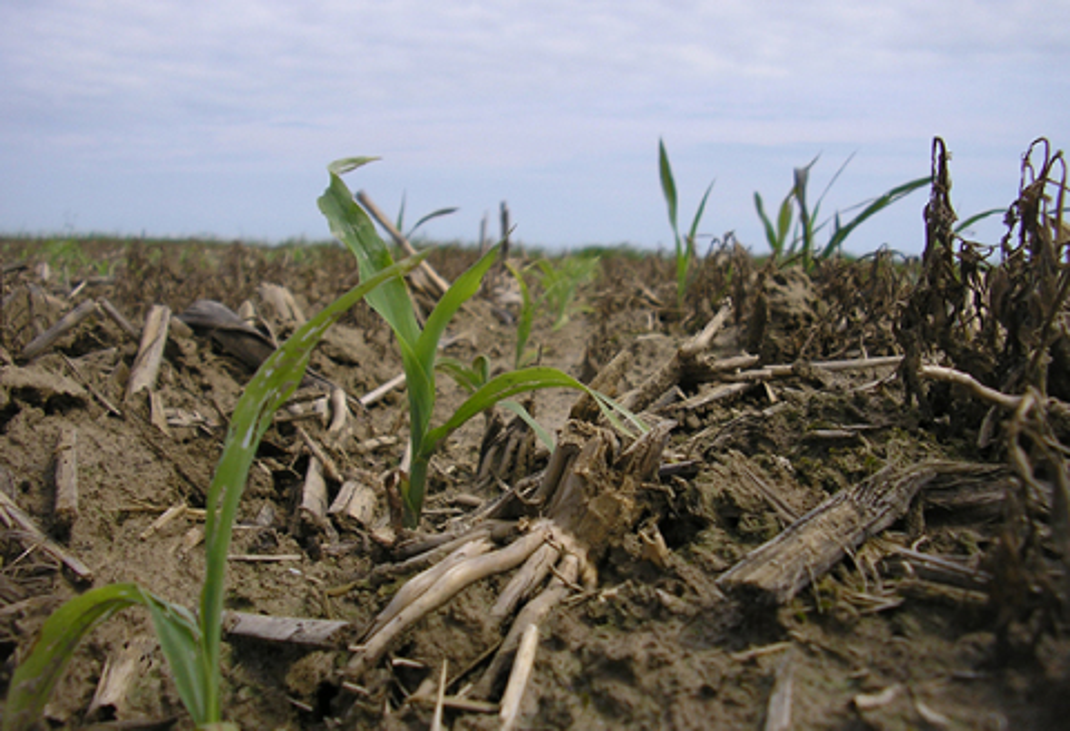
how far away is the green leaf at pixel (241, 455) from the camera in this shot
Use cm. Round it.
27

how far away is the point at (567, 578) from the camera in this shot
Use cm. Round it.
34

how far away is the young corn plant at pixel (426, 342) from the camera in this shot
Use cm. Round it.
38

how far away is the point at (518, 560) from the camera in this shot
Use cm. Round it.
35

